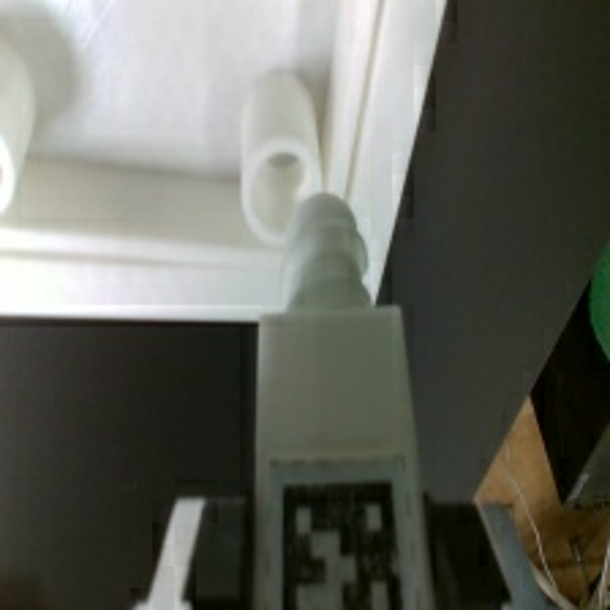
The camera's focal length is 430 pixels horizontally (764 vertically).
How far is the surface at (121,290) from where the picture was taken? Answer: 18.7 centimeters
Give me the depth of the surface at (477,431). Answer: 32.7 centimeters
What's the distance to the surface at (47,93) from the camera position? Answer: 17.2 centimeters
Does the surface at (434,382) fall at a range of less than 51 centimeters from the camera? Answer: Yes
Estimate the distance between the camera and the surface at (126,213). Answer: 18.4 centimeters
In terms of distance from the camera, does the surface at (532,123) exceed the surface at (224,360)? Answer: No
